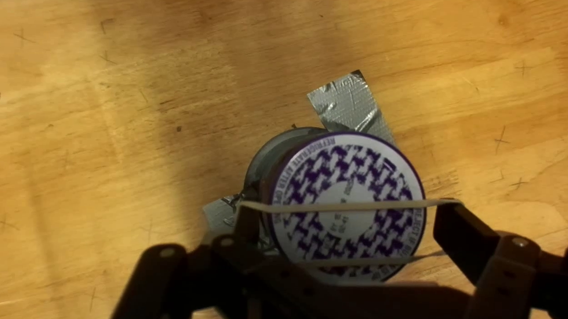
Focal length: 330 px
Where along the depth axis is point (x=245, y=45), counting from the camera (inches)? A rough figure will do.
It's roughly 11 inches from the lens.
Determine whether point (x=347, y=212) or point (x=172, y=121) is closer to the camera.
point (x=347, y=212)
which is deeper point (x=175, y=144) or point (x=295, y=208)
Point (x=175, y=144), by depth.
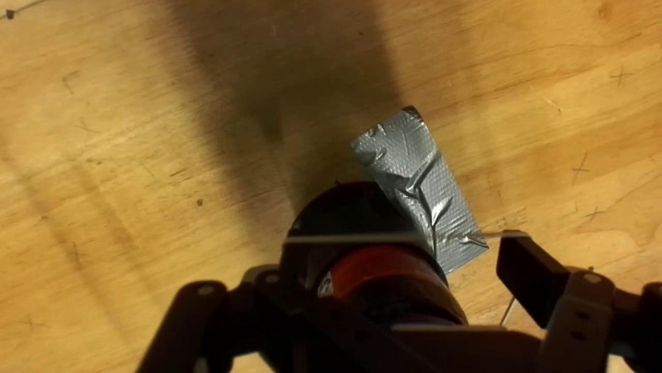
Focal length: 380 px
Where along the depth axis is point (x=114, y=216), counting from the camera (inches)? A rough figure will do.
It's roughly 10 inches from the lens.
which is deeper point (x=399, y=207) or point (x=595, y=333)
Point (x=399, y=207), by depth.
